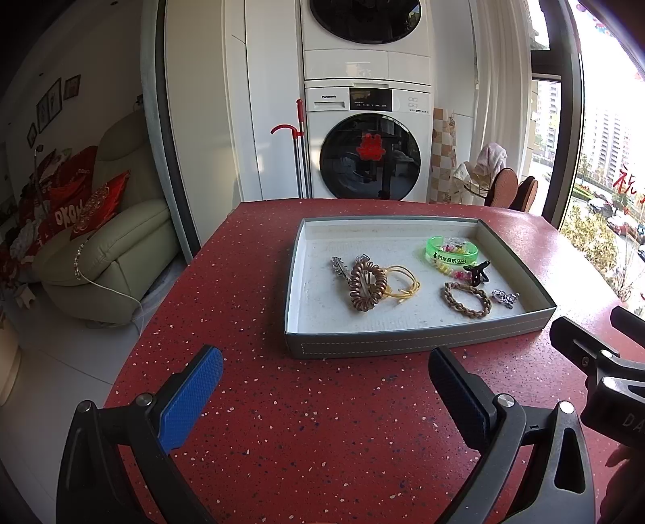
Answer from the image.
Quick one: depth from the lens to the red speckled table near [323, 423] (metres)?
0.162 meters
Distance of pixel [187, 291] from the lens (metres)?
0.294 meters
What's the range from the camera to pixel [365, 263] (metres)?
0.279 meters
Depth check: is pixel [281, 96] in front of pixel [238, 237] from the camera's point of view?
no
